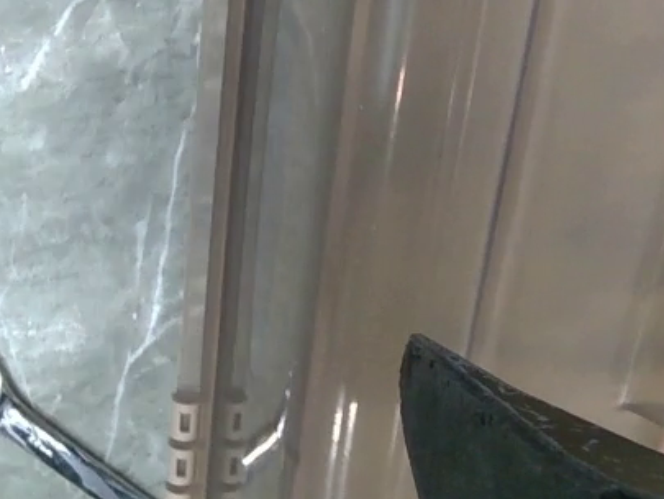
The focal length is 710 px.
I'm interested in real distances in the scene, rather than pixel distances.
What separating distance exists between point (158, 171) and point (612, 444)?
28.1 centimetres

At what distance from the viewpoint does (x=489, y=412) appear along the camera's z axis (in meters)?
0.104

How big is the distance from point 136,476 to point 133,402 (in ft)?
0.154

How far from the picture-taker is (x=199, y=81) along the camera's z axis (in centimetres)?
33.3

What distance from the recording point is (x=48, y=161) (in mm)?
326

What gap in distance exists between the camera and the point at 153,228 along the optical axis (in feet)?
1.142

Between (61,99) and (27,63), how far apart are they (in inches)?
0.87

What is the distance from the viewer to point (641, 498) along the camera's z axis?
7.1 cm

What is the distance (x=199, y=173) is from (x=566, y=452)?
0.917ft

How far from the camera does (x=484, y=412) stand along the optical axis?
106 millimetres

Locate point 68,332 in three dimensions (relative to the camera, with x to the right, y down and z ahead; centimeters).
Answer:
(-13.8, 4.3, 35.3)

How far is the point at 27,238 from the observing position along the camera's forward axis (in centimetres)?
33.4

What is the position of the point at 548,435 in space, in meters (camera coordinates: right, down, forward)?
(0.027, 0.024, 0.096)

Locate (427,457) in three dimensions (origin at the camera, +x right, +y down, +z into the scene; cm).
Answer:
(1.7, 3.8, 13.2)

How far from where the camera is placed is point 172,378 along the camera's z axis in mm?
375

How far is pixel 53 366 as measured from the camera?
356 millimetres

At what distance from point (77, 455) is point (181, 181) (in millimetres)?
164

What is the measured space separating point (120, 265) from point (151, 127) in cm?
7.2
